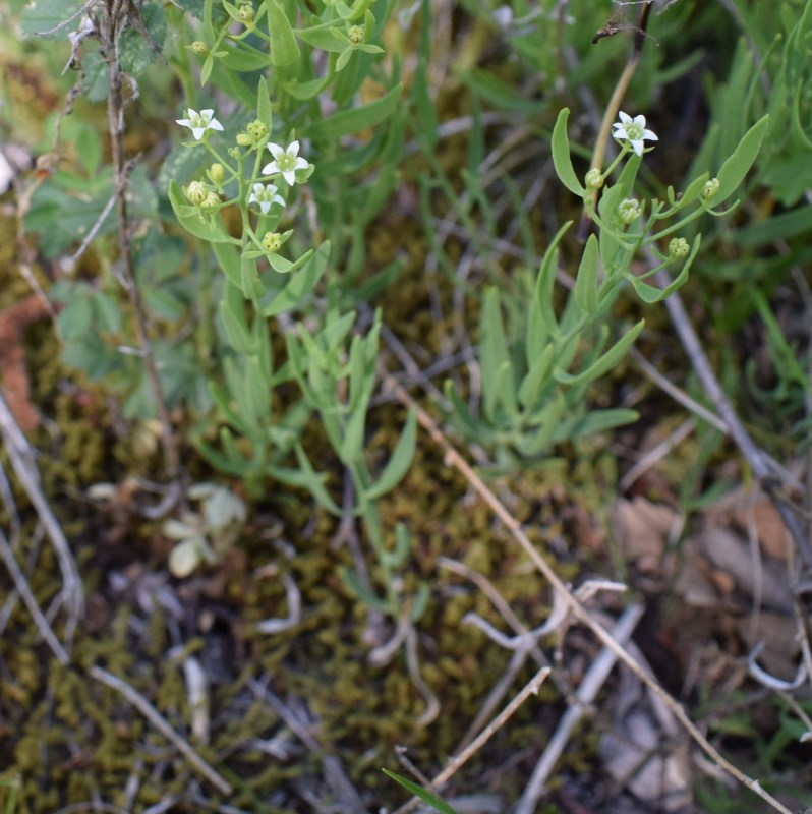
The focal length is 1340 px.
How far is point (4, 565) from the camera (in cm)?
40.4
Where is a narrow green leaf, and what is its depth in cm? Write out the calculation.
Position in the image: (494, 353)
Edge pixels: (490, 287), (495, 416)
Span in pixels = sqrt((495 - 490)^2 + (416 - 287)^2) = 129 px
Physical span: about 3.6 cm
Depth = focal length * physical span / span in pixels = 1340 * 3.6 / 129 = 37.4 cm
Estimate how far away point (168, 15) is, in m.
0.324
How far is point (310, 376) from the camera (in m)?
0.350
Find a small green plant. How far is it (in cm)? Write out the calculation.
Position in the image: (583, 326)
Edge pixels: (488, 448), (763, 118)
Span in pixels = sqrt((763 - 488)^2 + (448 - 118)^2) = 430 px
Physical span: about 11.3 cm
Depth = focal length * physical span / span in pixels = 1340 * 11.3 / 430 = 35.2 cm
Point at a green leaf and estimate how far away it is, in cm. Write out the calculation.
Position in the image: (543, 299)
Edge pixels: (531, 358), (567, 221)
Span in pixels = sqrt((567 - 531)^2 + (358 - 221)^2) = 142 px
Physical span: about 3.7 cm
Depth = focal length * physical span / span in pixels = 1340 * 3.7 / 142 = 34.9 cm
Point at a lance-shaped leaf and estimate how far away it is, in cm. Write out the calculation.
Position in the image: (740, 161)
Edge pixels: (711, 206), (767, 116)
Span in pixels = sqrt((767 - 711)^2 + (206 - 116)^2) = 106 px
Physical span: about 2.4 cm
Depth = focal length * physical span / span in pixels = 1340 * 2.4 / 106 = 30.3 cm
